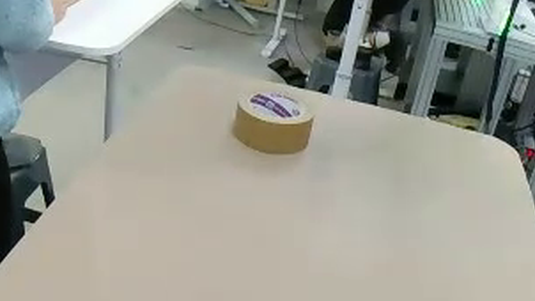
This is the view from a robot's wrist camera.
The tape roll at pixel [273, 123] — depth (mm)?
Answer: 858 millimeters
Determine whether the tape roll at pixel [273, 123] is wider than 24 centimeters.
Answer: No
